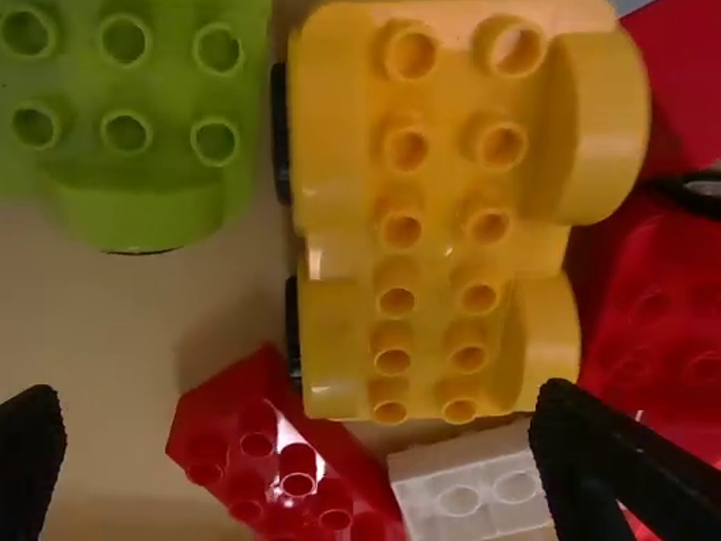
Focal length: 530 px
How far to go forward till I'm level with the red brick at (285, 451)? About 1.0 inches, forward only.
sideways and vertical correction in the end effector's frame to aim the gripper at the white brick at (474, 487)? Move 1.9 inches right and 2.2 inches down.
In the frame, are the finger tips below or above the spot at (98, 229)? The finger tips appear below the spot at (98, 229) in the frame.
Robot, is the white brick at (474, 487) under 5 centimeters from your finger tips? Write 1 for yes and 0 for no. 0
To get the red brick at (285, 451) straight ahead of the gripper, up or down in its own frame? Shift down.
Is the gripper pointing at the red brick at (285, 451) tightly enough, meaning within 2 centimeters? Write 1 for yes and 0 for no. 0
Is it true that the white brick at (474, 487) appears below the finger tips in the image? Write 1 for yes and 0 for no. 1.
